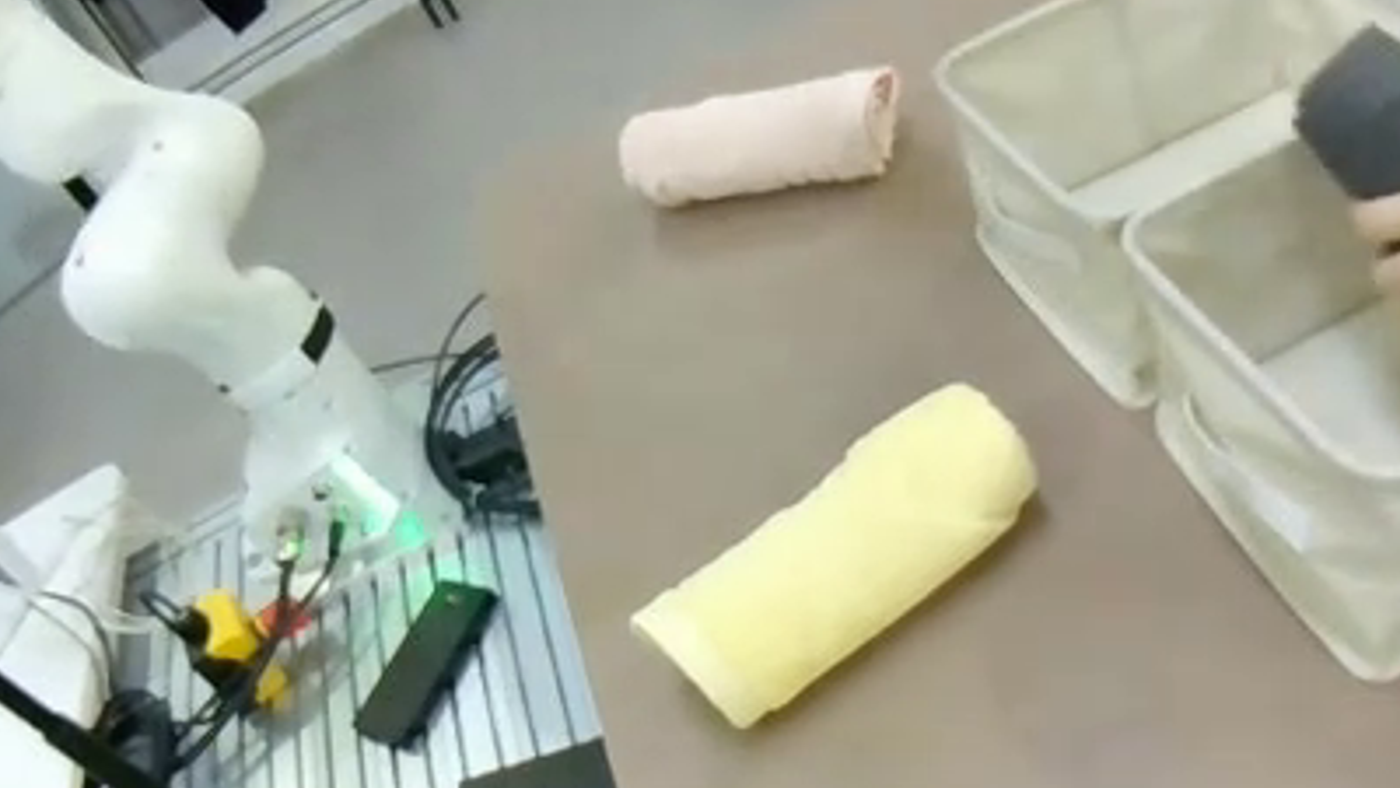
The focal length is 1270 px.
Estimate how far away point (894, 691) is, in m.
0.657
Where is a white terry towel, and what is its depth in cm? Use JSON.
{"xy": [831, 127], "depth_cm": 91.9}
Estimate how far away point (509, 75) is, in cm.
342.4
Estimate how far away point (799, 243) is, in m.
0.936
